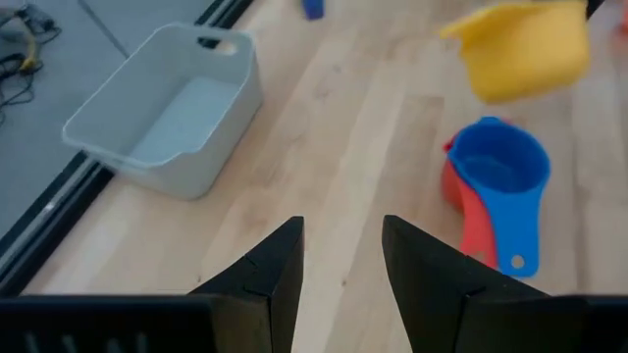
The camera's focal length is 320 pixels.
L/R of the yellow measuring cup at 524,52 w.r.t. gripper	right
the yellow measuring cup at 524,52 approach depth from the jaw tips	4.6 in
